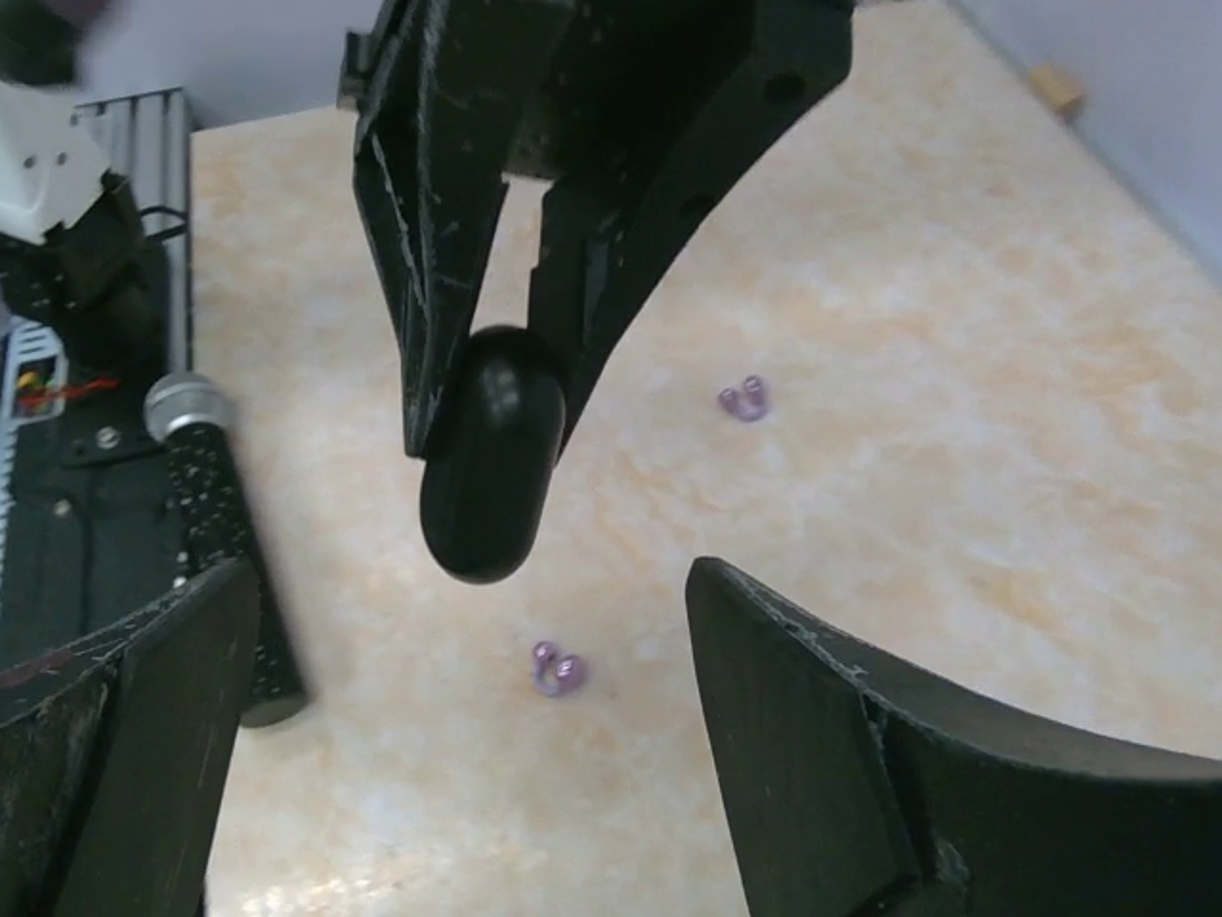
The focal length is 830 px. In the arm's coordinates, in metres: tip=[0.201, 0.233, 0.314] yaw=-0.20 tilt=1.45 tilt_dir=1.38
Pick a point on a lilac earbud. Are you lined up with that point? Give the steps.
Lilac earbud: at (558, 665)
Going straight down, the gripper lands at: (510, 850)
Gap right in the image: about 0.027 m
Gap up in the image: about 0.091 m
Image right, in the arm's axes = (cos(yaw), sin(yaw)) = (cos(-0.20), sin(-0.20)) = (0.980, -0.199)
Image up, in the arm's axes = (-sin(yaw), cos(yaw)) = (0.199, 0.980)
Move = gap right * image right + gap up * image up = 0.027 * (0.980, -0.199) + 0.091 * (0.199, 0.980) = (0.045, 0.084) m
Goal = tip + move = (0.201, 0.233) + (0.045, 0.084) = (0.246, 0.317) m
Length of the move = sqrt(0.045^2 + 0.084^2) = 0.095 m
Lined up (within 0.02 m)? 0.095 >= 0.02, so no
